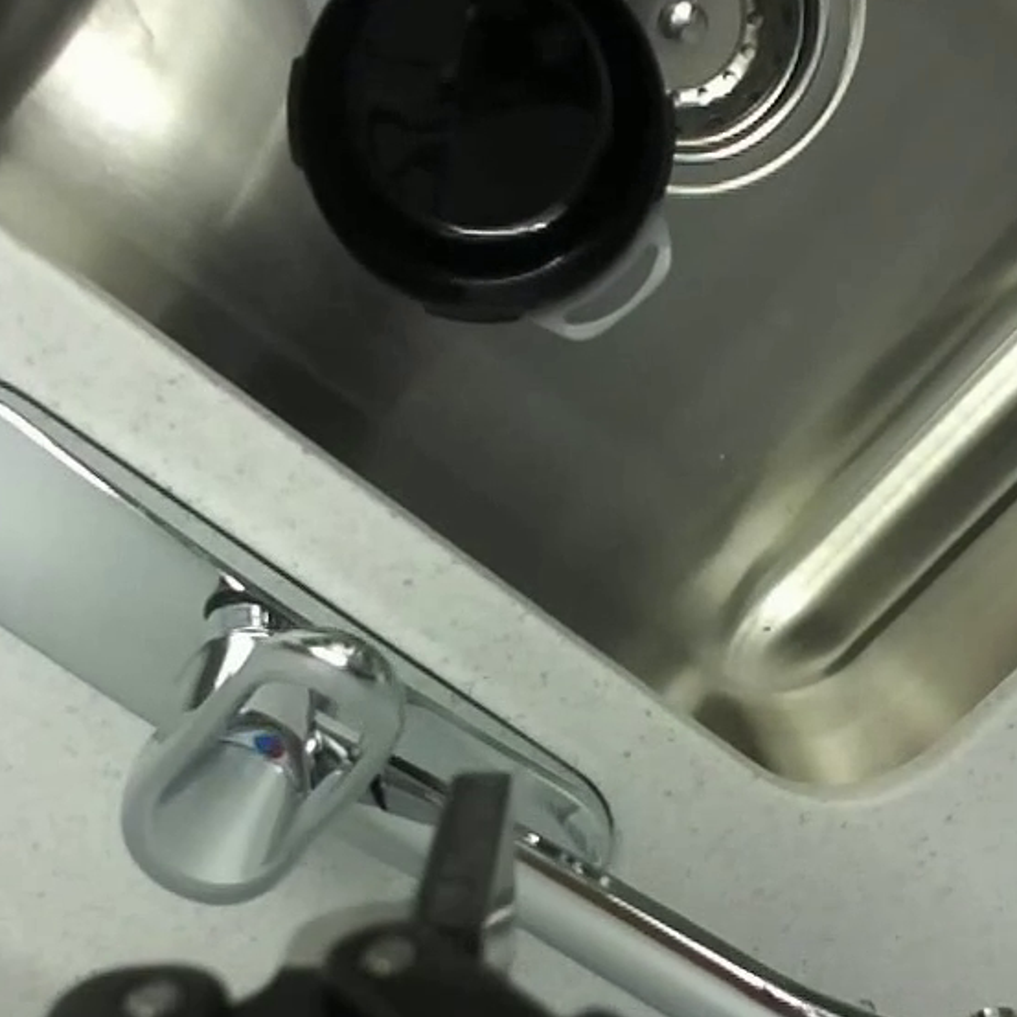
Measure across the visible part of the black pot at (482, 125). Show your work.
Actual size: about 11.6 cm
Edge pixels: (291, 151), (672, 151)
Apparent size = 672 - 291 = 381 px
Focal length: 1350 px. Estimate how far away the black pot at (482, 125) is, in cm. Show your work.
Depth = focal length * actual size / apparent size = 1350 * 11.6 / 381 = 41.1 cm
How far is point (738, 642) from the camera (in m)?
0.554
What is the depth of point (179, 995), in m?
0.108
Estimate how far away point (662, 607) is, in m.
0.558
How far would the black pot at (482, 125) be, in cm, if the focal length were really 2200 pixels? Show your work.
Depth = focal length * actual size / apparent size = 2200 * 11.6 / 381 = 67.0 cm
